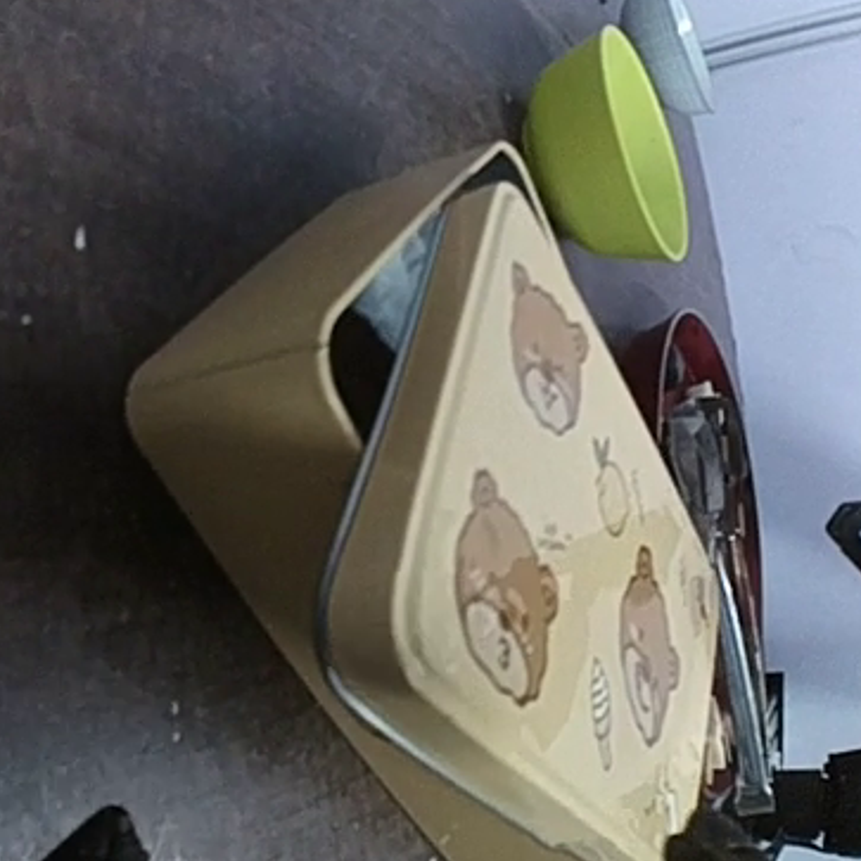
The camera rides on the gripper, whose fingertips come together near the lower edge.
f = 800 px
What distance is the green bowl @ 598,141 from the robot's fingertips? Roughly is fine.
Around 0.28 metres to the green bowl @ 598,141.
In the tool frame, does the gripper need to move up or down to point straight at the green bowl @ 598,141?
It's up.
